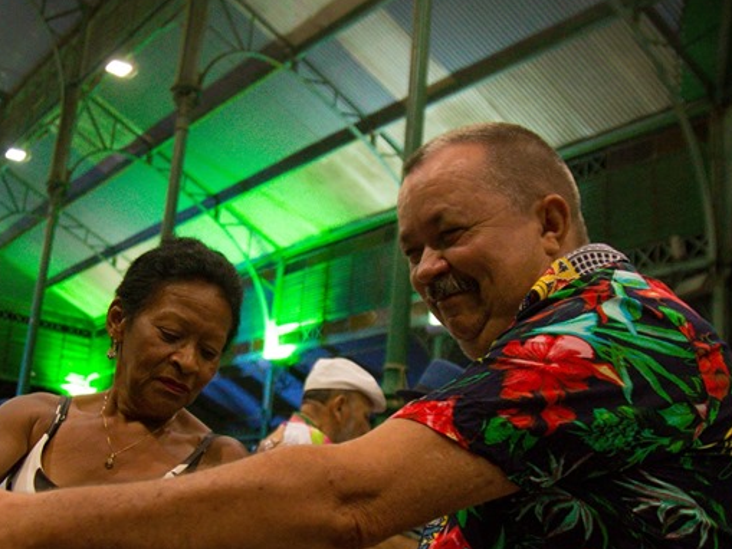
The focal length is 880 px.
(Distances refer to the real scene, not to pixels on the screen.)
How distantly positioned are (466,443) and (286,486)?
19 cm

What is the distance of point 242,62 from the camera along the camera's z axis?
14.5m

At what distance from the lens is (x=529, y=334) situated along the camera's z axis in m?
0.97

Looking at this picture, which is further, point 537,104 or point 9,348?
point 9,348

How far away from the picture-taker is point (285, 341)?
17.4 meters

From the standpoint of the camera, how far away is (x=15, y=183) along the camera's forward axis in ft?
67.6

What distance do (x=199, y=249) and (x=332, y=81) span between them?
1222 centimetres

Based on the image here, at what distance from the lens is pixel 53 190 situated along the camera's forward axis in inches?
571

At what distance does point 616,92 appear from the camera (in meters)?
12.2

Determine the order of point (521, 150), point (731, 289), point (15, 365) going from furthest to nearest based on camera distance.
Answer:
point (15, 365) > point (731, 289) > point (521, 150)

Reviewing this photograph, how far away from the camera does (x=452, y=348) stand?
1372cm

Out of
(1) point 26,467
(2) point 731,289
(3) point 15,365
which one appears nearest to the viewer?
(1) point 26,467

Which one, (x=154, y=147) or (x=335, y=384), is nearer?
(x=335, y=384)

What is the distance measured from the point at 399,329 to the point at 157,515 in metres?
4.91

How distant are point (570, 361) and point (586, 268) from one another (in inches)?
9.5

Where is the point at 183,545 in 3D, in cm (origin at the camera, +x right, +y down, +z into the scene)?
(-17, 26, 82)

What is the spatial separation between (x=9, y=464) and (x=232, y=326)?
53 centimetres

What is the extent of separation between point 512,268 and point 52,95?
16954 mm

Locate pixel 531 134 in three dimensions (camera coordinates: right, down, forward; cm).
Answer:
(24, -20, 132)

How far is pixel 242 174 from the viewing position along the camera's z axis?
16324 mm

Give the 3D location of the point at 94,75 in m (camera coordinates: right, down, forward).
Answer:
(-4.45, -3.25, 14.39)

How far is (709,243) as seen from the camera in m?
11.1

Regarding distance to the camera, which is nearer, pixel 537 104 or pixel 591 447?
pixel 591 447
